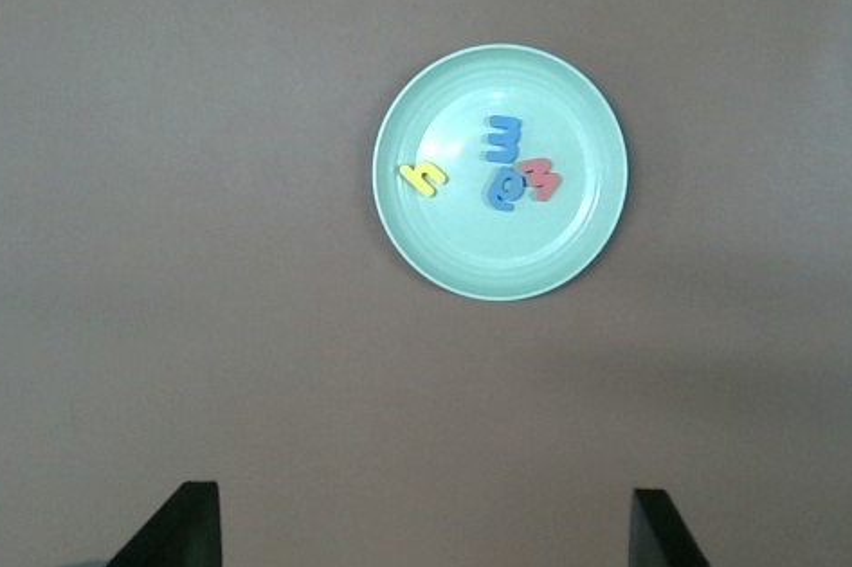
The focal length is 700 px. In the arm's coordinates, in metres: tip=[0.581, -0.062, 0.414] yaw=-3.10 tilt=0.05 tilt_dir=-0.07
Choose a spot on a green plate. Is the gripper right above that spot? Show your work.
Green plate: pixel (503, 233)
Spot straight below the gripper: (485, 296)
Error right in the image ≈ 0.014 m
Error up in the image ≈ 0.049 m
Image right, in the arm's axes = (cos(yaw), sin(yaw)) = (cos(-3.10), sin(-3.10)) = (-0.999, -0.042)
Image up, in the arm's axes = (-sin(yaw), cos(yaw)) = (0.042, -0.999)
Move = error right * image right + error up * image up = 0.014 * (-0.999, -0.042) + 0.049 * (0.042, -0.999) = (-0.012, -0.050) m
Goal = tip + move = (0.581, -0.062) + (-0.012, -0.050) = (0.569, -0.112) m
Distance to move = sqrt((-0.012)^2 + (-0.050)^2) = 0.051 m
Lined up (within 0.02 m)? 0.051 >= 0.02, so no
